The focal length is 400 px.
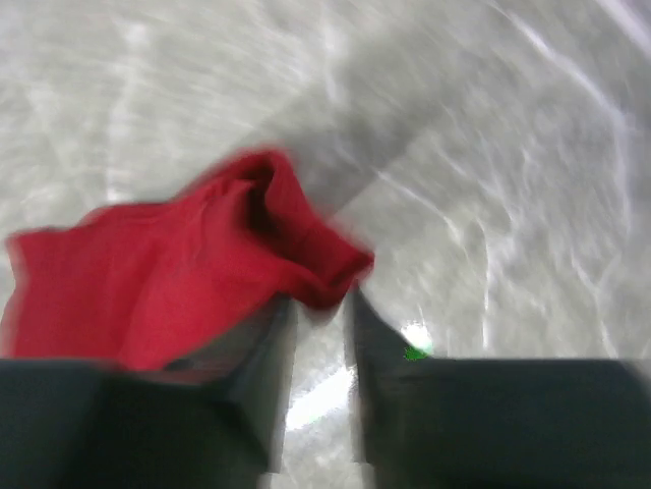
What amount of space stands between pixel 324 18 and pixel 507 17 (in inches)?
4.85

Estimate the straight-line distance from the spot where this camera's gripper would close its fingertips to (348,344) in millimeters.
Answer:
188

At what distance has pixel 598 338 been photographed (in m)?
0.275

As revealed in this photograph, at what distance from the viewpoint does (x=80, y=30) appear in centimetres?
34.1

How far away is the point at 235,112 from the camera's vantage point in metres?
0.316

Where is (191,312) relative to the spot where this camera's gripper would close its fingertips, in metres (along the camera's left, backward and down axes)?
(0.095, -0.132, 0.031)

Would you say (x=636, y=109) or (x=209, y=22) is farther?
(x=209, y=22)

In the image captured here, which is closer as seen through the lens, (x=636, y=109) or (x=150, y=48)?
(x=636, y=109)

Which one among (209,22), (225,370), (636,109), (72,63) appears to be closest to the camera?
(225,370)

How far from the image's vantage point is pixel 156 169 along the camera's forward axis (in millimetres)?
345

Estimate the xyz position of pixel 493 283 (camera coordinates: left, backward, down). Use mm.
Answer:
(-115, -287, 30)

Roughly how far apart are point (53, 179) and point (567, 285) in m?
0.449

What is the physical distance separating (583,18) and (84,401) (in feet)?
1.032

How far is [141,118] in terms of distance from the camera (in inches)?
13.38

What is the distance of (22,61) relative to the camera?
36.2 cm

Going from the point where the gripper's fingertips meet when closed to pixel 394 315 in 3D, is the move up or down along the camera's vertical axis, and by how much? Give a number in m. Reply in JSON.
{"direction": "down", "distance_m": 0.038}

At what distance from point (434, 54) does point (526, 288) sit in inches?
6.88

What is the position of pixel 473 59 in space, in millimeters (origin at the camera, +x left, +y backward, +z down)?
(-93, -265, -122)

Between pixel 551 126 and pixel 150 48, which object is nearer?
pixel 551 126

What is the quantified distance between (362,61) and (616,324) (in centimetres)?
25.3

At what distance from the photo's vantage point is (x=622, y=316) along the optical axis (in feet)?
0.881

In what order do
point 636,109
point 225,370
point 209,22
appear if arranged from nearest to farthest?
point 225,370 < point 636,109 < point 209,22

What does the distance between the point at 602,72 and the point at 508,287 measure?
0.492 feet

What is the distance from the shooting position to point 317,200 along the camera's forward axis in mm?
311

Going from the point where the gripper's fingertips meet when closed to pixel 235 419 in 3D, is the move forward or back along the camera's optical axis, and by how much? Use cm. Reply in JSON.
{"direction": "back", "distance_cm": 8.2}

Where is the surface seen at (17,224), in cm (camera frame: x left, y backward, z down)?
(31.8, -39.9, -1.8)

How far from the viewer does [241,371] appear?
72mm
